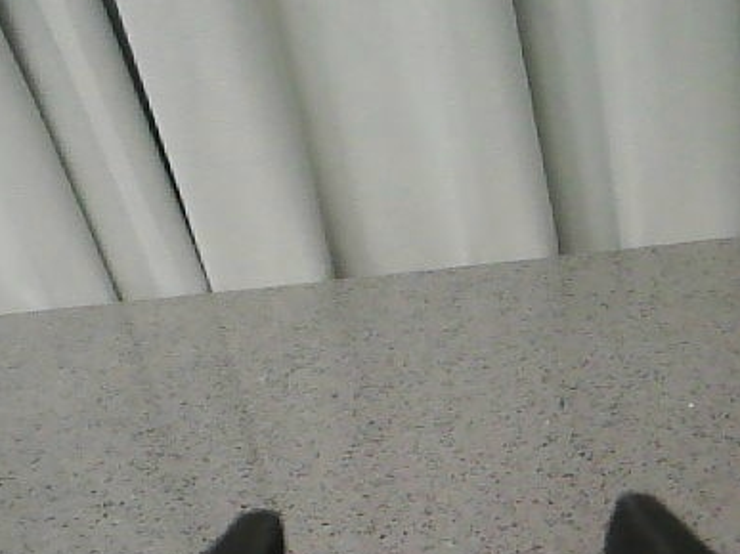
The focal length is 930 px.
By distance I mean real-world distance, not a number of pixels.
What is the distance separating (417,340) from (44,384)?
249mm

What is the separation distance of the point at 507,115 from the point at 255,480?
29.3 cm

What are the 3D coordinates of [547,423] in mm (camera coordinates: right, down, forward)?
(92, 76, 479)

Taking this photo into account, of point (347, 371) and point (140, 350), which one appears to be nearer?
point (347, 371)

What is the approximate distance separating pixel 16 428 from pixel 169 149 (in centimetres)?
21.4

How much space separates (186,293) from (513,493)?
1.212ft

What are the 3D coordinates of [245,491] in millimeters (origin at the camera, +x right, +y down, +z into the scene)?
(-63, 109, 479)

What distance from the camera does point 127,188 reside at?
2.280 feet

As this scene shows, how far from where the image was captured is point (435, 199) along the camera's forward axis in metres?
0.671

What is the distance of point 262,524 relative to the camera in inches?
4.26

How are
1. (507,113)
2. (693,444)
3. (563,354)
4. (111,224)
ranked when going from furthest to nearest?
(111,224) → (507,113) → (563,354) → (693,444)

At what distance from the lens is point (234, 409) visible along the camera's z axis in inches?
21.94

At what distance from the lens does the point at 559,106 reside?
0.629 metres

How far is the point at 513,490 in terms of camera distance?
1.429 ft

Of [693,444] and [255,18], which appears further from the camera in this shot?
[255,18]

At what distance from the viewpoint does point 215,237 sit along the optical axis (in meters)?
0.700

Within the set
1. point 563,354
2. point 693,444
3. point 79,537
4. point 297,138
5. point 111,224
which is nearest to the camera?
point 693,444

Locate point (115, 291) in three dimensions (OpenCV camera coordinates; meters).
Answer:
(-0.196, 0.012, 0.748)

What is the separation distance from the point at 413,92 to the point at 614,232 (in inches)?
6.76

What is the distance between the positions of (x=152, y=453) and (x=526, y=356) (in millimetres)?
220

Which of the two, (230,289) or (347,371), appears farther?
(230,289)

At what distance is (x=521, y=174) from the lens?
0.639m

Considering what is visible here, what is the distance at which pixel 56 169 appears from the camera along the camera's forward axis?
2.344 ft
